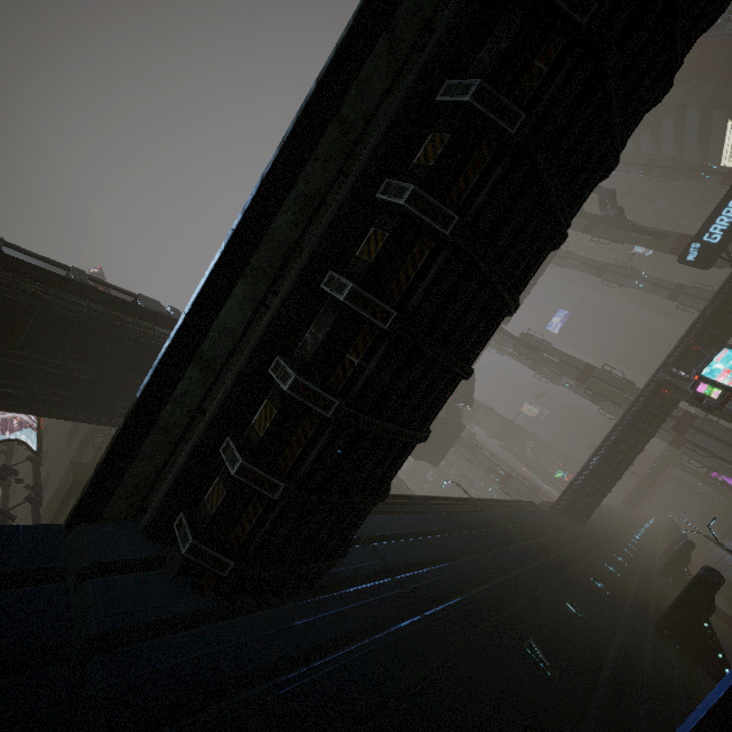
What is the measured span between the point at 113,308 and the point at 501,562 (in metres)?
17.5

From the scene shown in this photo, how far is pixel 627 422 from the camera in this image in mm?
26812

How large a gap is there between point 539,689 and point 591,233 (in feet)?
154

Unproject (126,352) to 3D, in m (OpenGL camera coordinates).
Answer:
(-9.90, 0.54, -15.12)

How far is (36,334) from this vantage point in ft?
42.8

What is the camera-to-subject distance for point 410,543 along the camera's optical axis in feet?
33.0

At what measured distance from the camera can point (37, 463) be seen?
1920 cm

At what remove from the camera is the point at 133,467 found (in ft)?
17.9

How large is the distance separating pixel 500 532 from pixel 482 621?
24.3 ft

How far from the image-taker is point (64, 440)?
2684cm

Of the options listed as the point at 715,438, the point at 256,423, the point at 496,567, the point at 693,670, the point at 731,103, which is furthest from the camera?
the point at 731,103

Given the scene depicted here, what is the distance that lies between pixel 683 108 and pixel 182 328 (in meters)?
74.0

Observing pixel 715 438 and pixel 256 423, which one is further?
pixel 715 438

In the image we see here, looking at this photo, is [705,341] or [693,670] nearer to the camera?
[693,670]

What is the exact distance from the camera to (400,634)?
681 centimetres

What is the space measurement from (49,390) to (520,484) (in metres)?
50.2

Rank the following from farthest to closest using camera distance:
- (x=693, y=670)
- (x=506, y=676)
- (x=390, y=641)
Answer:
1. (x=693, y=670)
2. (x=506, y=676)
3. (x=390, y=641)

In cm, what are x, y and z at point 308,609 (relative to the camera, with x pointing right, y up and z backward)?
(-96, -405, -609)

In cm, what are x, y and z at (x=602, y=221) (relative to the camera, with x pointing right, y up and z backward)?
(2670, 1636, -4138)

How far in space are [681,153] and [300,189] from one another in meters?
78.5

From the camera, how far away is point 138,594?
473 centimetres

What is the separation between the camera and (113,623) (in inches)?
168

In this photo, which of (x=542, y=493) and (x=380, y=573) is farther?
(x=542, y=493)
